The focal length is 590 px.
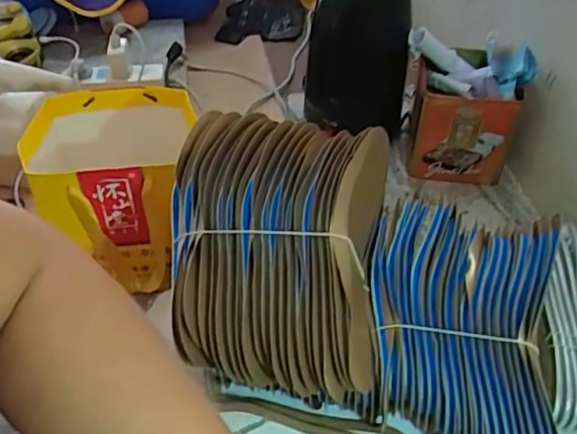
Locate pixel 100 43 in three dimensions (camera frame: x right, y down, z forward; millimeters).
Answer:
(-360, -331, 1129)

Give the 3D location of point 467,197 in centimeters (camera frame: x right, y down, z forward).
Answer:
(25.2, -2.8, 83.2)

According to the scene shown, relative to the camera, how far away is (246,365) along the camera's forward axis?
503mm

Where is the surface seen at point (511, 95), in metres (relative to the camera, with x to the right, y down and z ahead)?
(0.295, -0.161, 0.785)

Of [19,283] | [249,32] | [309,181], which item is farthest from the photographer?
[249,32]

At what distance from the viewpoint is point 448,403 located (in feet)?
1.780

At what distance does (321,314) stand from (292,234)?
7.3 cm

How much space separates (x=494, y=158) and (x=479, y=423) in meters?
0.432

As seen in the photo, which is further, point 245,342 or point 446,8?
point 446,8

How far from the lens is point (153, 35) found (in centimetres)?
112.3

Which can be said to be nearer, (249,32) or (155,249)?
(155,249)

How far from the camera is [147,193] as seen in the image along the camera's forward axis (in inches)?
25.25

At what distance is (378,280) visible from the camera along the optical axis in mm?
607

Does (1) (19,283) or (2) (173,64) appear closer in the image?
(1) (19,283)

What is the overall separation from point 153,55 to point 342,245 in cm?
66.9

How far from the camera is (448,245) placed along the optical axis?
613mm

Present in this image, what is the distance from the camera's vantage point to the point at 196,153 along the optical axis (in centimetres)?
57.0

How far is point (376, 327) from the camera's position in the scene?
0.571m

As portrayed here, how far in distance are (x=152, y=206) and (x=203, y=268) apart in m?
0.168

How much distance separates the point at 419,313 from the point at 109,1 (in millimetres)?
795

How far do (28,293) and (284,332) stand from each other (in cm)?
26.3

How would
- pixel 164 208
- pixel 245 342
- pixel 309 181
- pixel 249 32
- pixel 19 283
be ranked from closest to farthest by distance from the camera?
pixel 19 283 → pixel 245 342 → pixel 309 181 → pixel 164 208 → pixel 249 32

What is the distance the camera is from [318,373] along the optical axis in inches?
19.45
